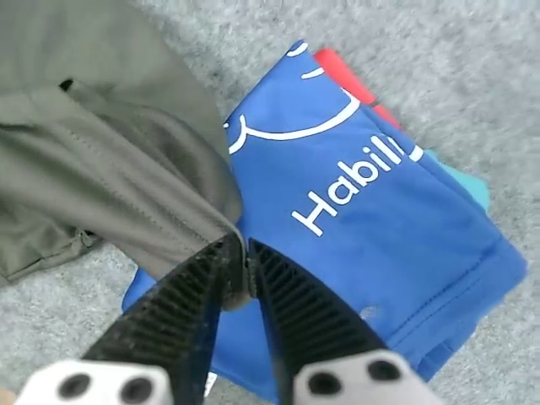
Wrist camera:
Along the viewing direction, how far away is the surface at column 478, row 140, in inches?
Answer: Approx. 9.6 inches.
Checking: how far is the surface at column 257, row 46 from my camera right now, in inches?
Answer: Approx. 8.2 inches.
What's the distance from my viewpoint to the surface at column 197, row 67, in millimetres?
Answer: Approx. 209 millimetres.
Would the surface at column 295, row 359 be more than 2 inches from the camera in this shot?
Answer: Yes.
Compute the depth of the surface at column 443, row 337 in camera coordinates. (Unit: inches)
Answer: Approx. 7.8 inches.
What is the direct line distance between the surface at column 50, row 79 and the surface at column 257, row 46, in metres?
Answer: Approx. 0.104 metres.
